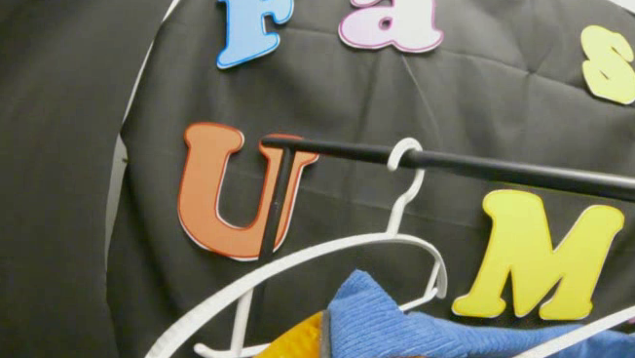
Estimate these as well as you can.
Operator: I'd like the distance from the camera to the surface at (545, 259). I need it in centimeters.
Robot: It's 43.3 centimeters away.
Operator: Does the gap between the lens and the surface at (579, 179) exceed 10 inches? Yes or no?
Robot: no
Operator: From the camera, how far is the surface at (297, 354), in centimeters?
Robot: The surface at (297, 354) sits about 9.7 centimeters away.
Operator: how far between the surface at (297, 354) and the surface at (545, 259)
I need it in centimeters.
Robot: roughly 54.4 centimeters
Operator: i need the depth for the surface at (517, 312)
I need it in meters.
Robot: Roughly 0.434 meters from the viewpoint.
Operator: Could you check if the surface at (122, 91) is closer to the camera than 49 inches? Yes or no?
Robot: yes
